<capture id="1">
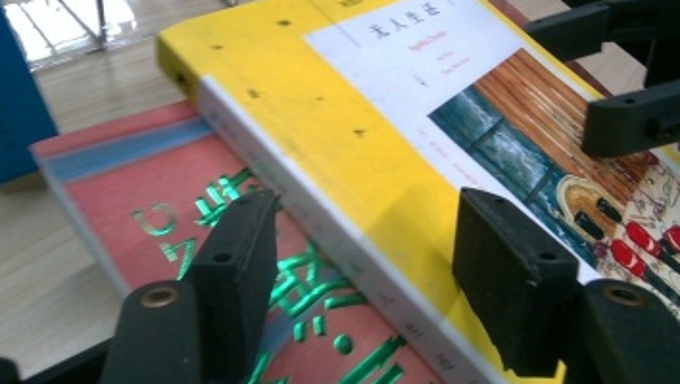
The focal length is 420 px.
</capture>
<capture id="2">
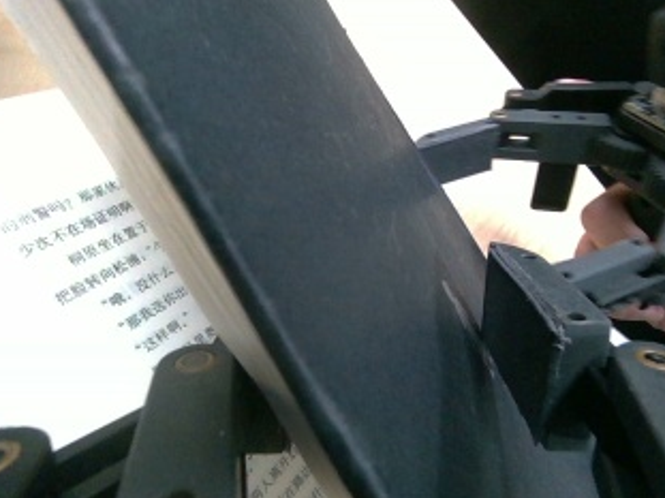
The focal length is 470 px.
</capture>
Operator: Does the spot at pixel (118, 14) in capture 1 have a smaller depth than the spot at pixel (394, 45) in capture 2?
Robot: Yes
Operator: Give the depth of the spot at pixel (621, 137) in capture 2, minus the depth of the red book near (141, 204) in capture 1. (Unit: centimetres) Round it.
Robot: 9 cm
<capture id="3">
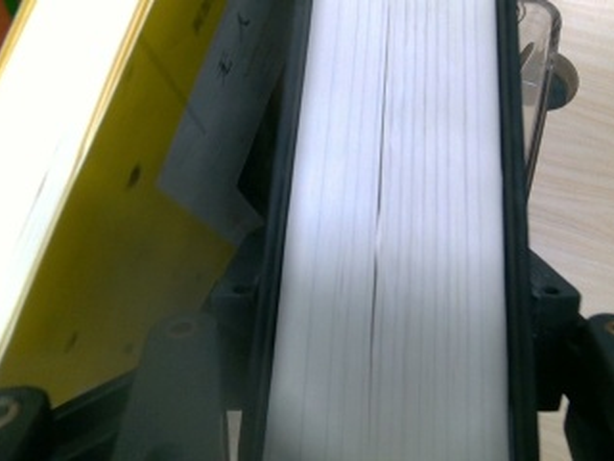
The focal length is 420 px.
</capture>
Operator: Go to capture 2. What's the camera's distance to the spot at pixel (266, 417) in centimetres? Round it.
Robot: 7 cm
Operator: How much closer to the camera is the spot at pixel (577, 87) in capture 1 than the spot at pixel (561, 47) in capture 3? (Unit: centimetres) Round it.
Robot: 11 cm
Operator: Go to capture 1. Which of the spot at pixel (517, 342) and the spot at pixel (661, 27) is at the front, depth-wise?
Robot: The spot at pixel (517, 342)
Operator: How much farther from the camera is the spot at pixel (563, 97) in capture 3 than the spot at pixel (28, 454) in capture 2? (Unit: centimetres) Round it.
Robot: 22 cm
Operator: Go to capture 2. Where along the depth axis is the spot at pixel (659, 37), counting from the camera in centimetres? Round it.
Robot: 18 cm
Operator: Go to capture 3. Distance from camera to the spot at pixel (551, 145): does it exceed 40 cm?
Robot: No
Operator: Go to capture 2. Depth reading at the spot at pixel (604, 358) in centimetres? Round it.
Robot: 7 cm
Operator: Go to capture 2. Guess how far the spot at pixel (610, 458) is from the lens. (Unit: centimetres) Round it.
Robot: 6 cm
